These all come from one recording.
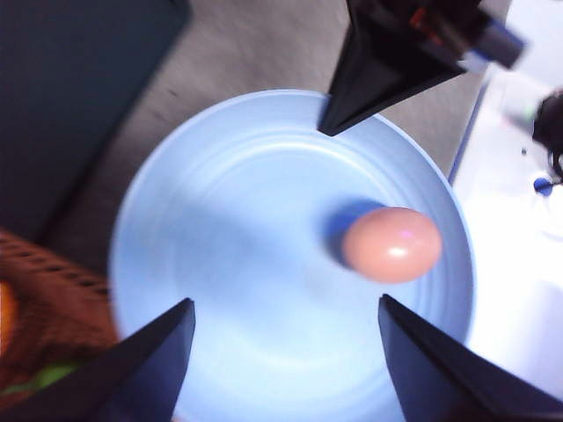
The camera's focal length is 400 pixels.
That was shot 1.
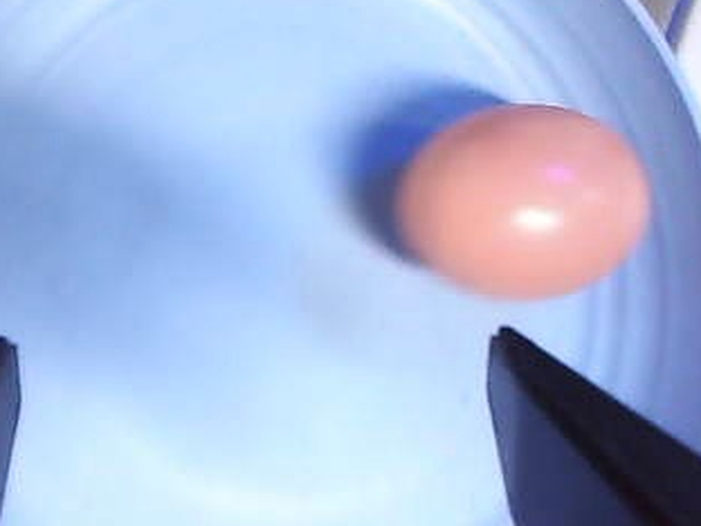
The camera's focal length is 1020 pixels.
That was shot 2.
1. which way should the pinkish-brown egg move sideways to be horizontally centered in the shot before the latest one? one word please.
left
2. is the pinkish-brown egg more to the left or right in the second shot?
right
